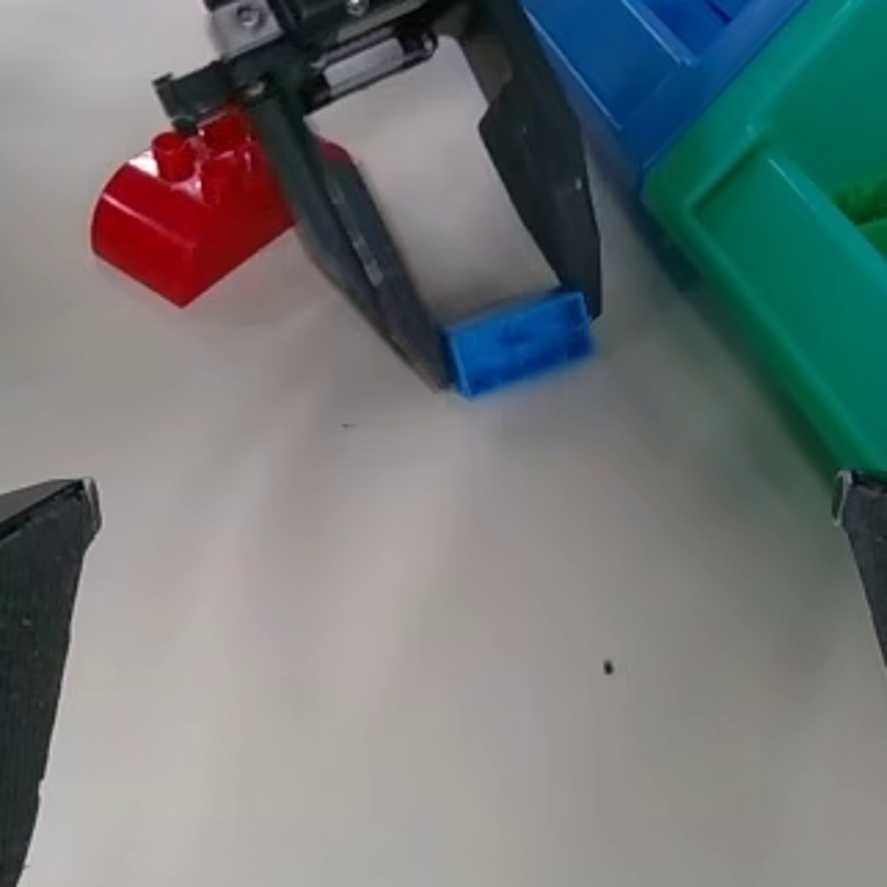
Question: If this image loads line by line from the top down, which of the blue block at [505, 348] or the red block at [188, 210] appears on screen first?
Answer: the red block

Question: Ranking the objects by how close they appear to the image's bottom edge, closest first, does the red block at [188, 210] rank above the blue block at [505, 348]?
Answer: no

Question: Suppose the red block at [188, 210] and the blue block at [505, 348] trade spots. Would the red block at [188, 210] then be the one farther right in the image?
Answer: yes

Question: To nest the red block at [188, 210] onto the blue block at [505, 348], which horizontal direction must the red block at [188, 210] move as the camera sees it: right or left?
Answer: right

